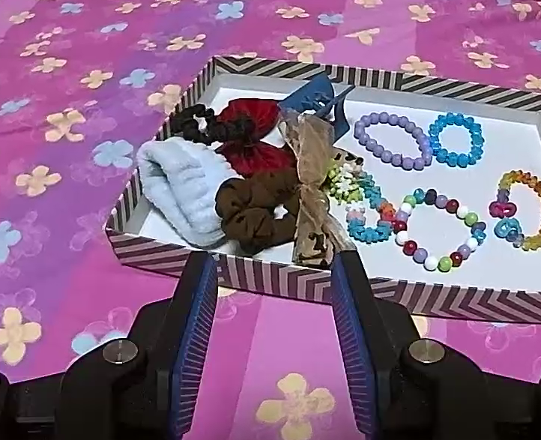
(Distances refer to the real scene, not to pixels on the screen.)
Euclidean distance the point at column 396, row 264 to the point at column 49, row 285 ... 237 millimetres
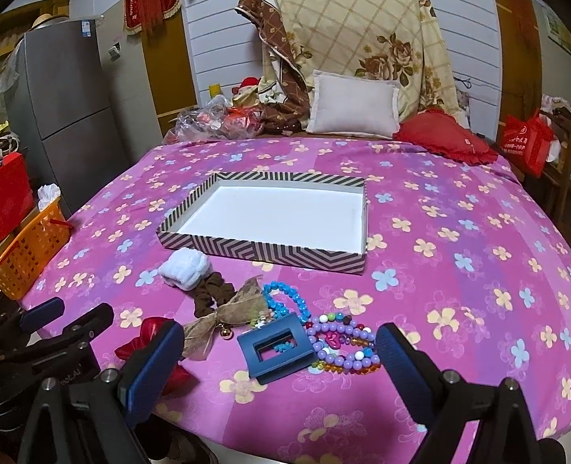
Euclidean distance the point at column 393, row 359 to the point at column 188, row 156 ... 895 millimetres
